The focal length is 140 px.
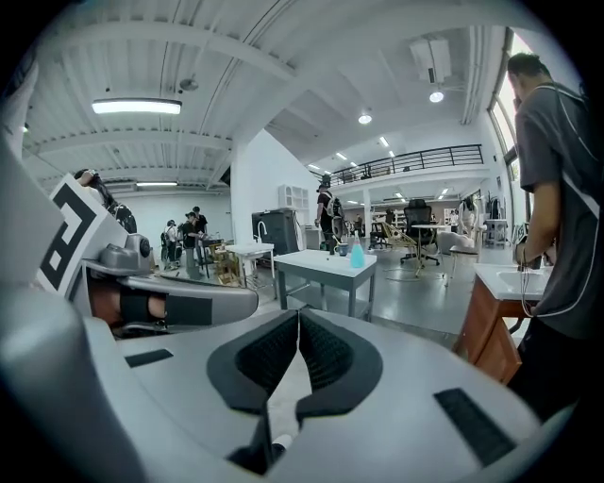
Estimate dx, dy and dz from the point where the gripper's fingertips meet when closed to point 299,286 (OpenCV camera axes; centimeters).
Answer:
(0.5, 39.6, 120.2)

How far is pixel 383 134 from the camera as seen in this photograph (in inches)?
170.48

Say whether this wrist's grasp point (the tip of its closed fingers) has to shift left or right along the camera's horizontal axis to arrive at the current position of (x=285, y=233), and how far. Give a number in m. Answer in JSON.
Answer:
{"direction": "left", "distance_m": 0.230}

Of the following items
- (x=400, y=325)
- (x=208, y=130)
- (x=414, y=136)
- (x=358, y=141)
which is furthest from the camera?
(x=358, y=141)

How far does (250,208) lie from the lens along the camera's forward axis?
234.7 cm

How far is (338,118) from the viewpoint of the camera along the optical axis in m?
4.691

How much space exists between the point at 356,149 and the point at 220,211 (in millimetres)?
6238

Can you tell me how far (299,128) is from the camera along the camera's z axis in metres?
5.354

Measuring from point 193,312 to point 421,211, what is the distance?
3.032m

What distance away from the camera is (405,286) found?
1369mm

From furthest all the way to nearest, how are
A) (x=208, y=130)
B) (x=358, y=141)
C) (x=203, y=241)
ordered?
(x=358, y=141), (x=203, y=241), (x=208, y=130)

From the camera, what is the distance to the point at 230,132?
2125 millimetres

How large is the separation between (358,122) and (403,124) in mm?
1780

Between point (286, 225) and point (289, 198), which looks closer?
point (286, 225)

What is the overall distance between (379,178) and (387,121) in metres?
2.293

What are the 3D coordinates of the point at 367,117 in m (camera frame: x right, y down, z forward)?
(2.468, -4.439, 3.943)

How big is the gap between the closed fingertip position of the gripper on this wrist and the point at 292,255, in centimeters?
112.8

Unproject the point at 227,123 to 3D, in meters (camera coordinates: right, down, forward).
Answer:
(-1.208, -1.952, 1.841)

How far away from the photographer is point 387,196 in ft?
17.452

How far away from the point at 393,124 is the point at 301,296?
21.344 ft

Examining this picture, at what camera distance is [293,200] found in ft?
12.598

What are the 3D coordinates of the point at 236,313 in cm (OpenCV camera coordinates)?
(-5.1, 6.0, 10.2)

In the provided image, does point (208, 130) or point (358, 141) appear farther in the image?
point (358, 141)

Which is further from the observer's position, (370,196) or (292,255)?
(370,196)

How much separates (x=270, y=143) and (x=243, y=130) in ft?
5.329

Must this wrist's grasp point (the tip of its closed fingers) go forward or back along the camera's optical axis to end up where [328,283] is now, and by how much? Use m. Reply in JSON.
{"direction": "forward", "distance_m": 0.674}

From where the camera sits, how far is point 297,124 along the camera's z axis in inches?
200.68
